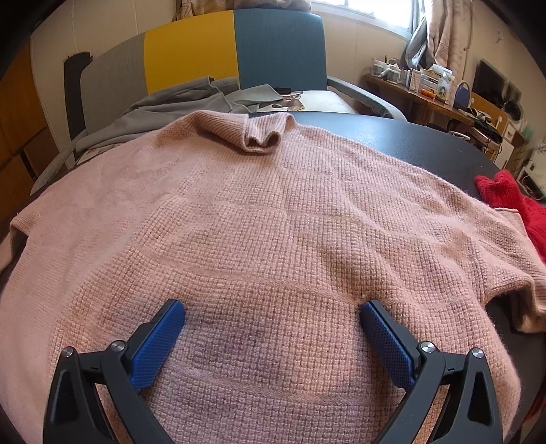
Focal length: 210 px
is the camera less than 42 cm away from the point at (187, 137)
yes

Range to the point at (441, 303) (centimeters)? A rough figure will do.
10 cm

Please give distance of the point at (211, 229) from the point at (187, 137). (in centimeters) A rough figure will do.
17 cm

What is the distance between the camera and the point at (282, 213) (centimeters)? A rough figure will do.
15 cm

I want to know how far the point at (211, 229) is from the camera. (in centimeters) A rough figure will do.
14 cm

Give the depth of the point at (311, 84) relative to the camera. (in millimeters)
689 mm

